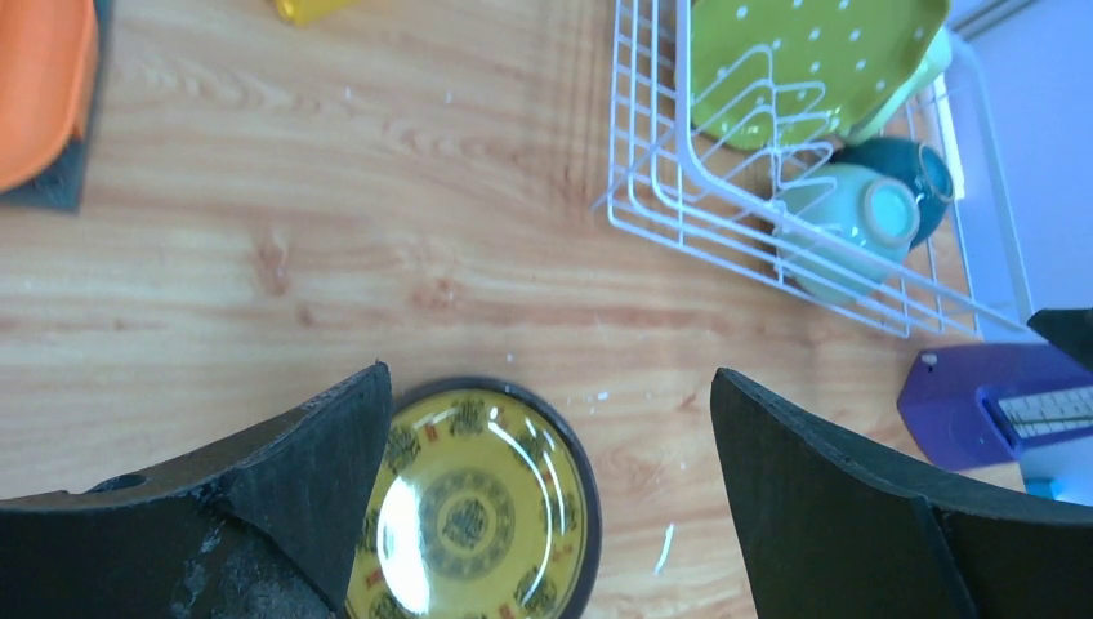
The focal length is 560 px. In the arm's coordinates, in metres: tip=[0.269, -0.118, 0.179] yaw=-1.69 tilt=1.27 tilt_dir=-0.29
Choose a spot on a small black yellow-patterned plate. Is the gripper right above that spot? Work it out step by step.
Small black yellow-patterned plate: pixel (480, 542)
Spot straight below the gripper: (390, 441)
Offset right in the image ≈ 0.049 m
Offset up in the image ≈ -0.049 m
Image right, in the arm's axes = (cos(yaw), sin(yaw)) = (cos(-1.69), sin(-1.69)) = (-0.119, -0.993)
Image up, in the arm's axes = (-sin(yaw), cos(yaw)) = (0.993, -0.119)
Move = offset right * image right + offset up * image up = 0.049 * (-0.119, -0.993) + (-0.049) * (0.993, -0.119) = (-0.054, -0.043) m
New position = tip + move = (0.269, -0.118) + (-0.054, -0.043) = (0.215, -0.161) m
Distance to move = sqrt((-0.054)^2 + (-0.043)^2) = 0.069 m
Lined up (within 0.02 m)? 0.069 >= 0.02, so no
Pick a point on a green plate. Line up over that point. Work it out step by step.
Green plate: pixel (848, 44)
Spot straight below the gripper: (390, 441)
Offset right in the image ≈ 0.288 m
Offset up in the image ≈ 0.309 m
Image right, in the arm's axes = (cos(yaw), sin(yaw)) = (cos(-1.69), sin(-1.69)) = (-0.119, -0.993)
Image up, in the arm's axes = (-sin(yaw), cos(yaw)) = (0.993, -0.119)
Move = offset right * image right + offset up * image up = 0.288 * (-0.119, -0.993) + 0.309 * (0.993, -0.119) = (0.273, -0.323) m
New position = tip + move = (0.269, -0.118) + (0.273, -0.323) = (0.542, -0.441) m
Distance to move = sqrt(0.273^2 + (-0.323)^2) = 0.423 m
Lined up before the move (within 0.02 m)? 0.423 >= 0.02, so no
